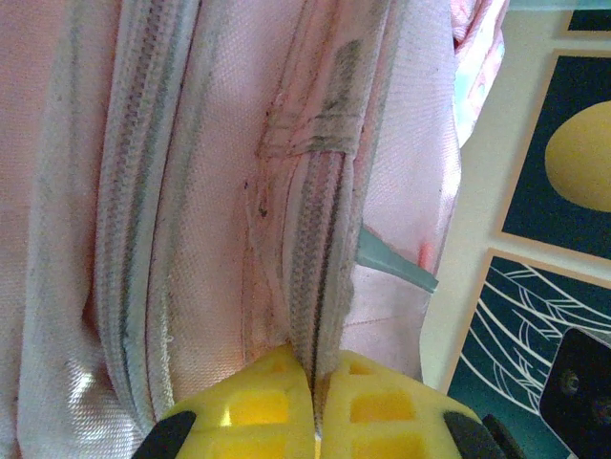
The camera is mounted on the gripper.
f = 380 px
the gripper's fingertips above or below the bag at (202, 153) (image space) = below
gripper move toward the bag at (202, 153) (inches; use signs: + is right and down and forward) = -1.0, -2.0, +0.6
